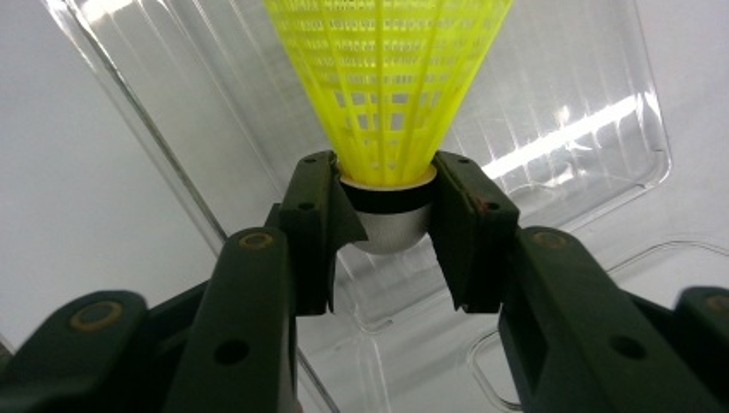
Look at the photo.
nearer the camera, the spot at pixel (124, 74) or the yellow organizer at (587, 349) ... Yellow organizer not found
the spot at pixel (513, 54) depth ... 142 mm
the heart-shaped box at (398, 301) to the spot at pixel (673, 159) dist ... No heart-shaped box visible
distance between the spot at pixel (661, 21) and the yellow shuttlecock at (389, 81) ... 139 mm
